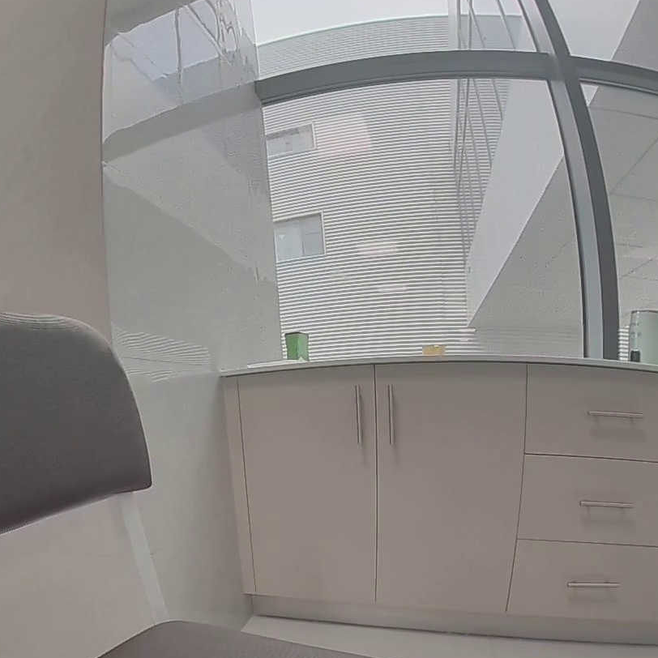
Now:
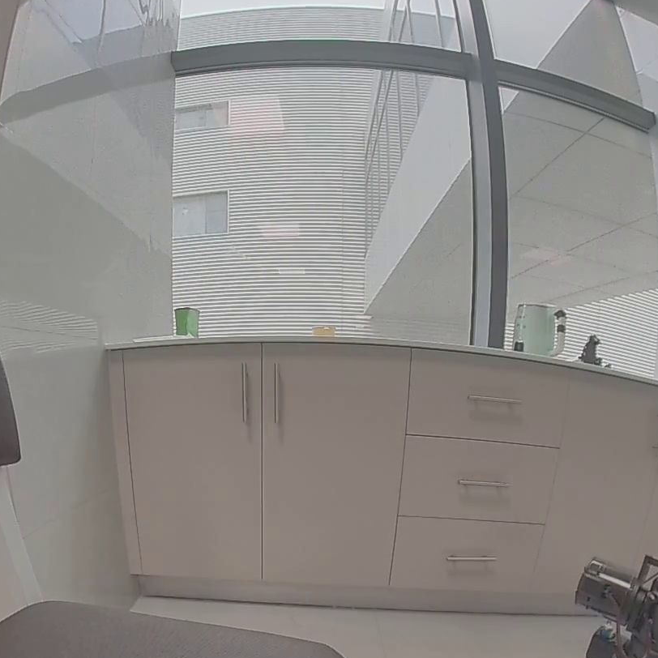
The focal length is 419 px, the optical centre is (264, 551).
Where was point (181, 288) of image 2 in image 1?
[287, 312]
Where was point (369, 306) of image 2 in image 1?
[473, 319]
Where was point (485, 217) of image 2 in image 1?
[588, 221]
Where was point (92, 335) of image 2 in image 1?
[206, 363]
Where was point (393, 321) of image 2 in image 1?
[501, 334]
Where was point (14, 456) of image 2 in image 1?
[146, 482]
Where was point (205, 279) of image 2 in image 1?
[308, 303]
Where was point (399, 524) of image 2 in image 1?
[518, 548]
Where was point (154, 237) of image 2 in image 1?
[259, 264]
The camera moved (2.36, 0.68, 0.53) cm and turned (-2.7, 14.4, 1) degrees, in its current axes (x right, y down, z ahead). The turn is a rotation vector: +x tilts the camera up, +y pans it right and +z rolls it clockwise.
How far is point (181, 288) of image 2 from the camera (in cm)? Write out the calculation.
In image 1: (287, 312)
Lens distortion: too large to triangulate
Depth by eye ≈ 141.9 cm
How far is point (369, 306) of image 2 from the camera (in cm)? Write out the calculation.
In image 1: (473, 319)
Lens distortion: too large to triangulate
Depth by eye ≈ 137.9 cm
